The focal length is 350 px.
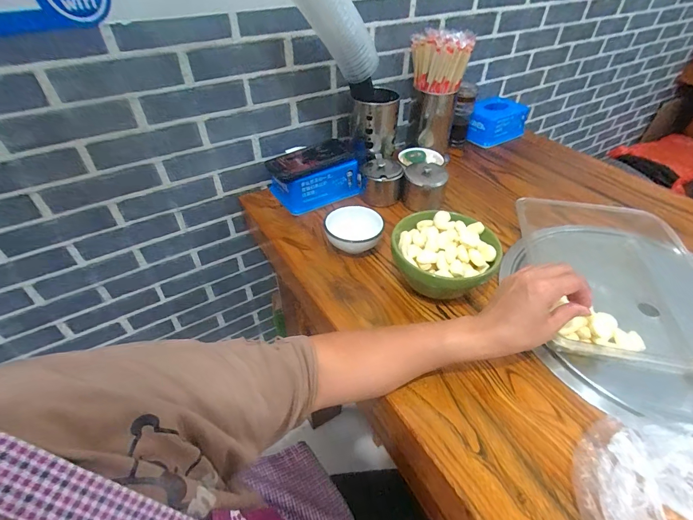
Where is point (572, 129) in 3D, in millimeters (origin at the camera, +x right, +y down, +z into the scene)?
(891, -513, 1383)

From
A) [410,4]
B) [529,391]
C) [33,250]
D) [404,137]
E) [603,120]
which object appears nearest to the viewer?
[529,391]

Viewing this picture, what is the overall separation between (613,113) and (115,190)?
71.86 inches

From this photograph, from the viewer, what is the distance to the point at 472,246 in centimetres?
47.9

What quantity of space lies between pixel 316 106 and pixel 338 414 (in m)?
0.948

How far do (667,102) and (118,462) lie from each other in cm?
240.6

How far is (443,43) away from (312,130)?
11.86 inches

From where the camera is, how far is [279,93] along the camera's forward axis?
663 mm

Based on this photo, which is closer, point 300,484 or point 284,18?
point 300,484

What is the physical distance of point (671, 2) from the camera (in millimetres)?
1221

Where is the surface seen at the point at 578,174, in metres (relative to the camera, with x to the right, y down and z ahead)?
(0.546, -0.201, 0.825)

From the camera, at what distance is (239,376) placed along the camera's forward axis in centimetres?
30.6

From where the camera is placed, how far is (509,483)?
1.143 feet

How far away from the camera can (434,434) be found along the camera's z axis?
382 millimetres

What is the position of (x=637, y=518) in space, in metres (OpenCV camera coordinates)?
(0.255, 0.226, 0.308)

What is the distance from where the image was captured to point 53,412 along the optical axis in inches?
6.98

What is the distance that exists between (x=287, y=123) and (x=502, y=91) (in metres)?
0.675

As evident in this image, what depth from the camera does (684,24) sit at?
4.481 feet

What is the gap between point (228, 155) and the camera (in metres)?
0.674

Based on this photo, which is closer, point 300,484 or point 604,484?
point 604,484

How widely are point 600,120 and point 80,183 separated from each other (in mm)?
1794

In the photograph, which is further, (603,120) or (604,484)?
(603,120)

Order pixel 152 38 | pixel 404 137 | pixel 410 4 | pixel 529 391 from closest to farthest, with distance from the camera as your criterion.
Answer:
1. pixel 529 391
2. pixel 152 38
3. pixel 410 4
4. pixel 404 137
